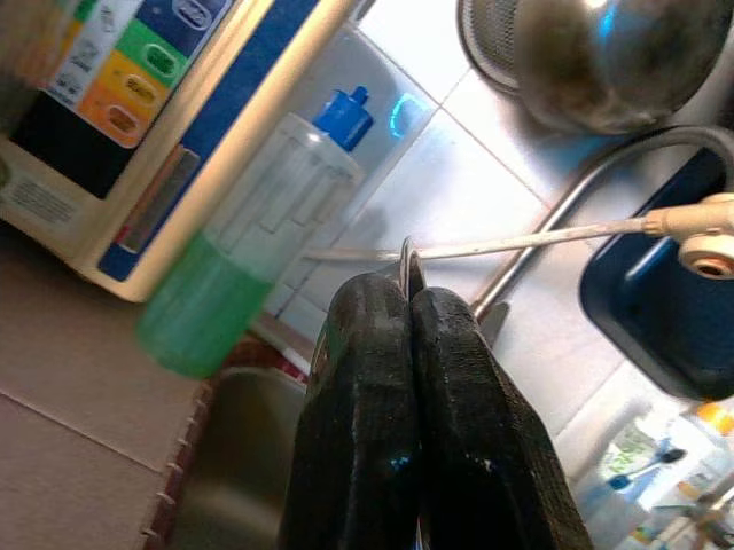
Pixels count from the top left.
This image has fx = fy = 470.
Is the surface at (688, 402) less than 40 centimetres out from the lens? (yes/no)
No

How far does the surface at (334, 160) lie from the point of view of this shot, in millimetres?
264 millimetres

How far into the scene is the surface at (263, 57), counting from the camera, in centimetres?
24.4 centimetres

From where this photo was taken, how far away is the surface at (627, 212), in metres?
0.488 metres

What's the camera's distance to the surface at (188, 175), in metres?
0.255 metres

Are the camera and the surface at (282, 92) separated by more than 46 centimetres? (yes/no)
No

